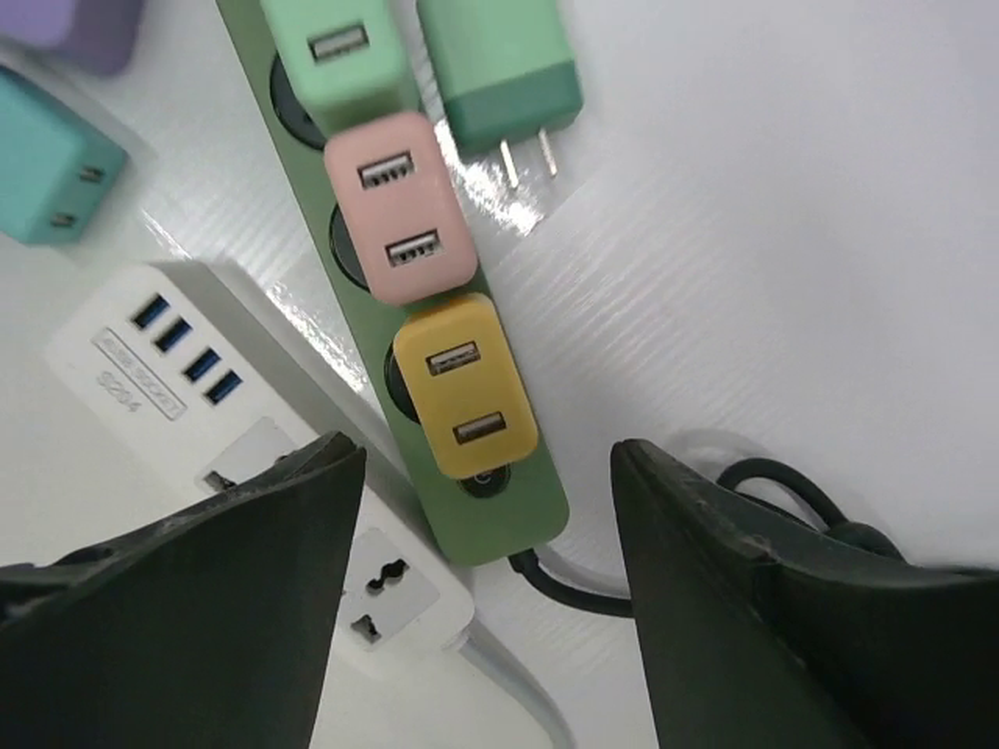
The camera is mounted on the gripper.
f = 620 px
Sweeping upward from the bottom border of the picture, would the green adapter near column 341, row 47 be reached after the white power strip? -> yes
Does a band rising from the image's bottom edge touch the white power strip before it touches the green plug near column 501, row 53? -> yes
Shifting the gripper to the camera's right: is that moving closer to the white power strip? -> no
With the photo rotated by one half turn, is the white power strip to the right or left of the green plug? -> right
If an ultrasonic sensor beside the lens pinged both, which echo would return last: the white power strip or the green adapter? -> the white power strip
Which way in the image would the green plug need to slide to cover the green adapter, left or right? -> left
